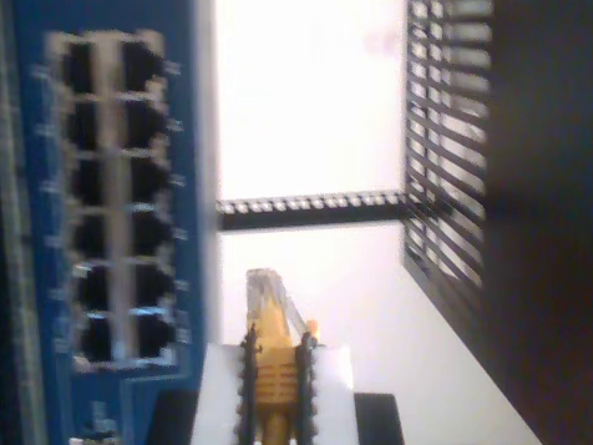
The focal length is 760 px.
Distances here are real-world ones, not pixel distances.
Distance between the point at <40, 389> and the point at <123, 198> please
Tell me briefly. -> About 5.5 centimeters apart.
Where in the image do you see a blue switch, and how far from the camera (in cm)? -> <113, 202>, 19.4 centimeters
